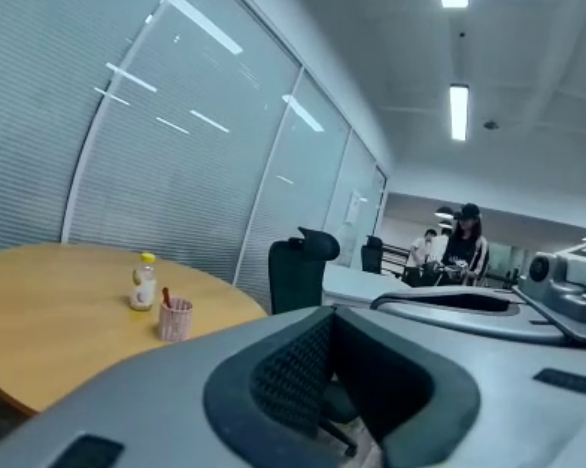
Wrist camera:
(1) Locate the pen holder and estimate the distance from the camera (metres).
Solution: (173, 318), 0.57 meters
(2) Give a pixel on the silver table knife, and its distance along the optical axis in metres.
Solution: I don't see the silver table knife anywhere in the frame.
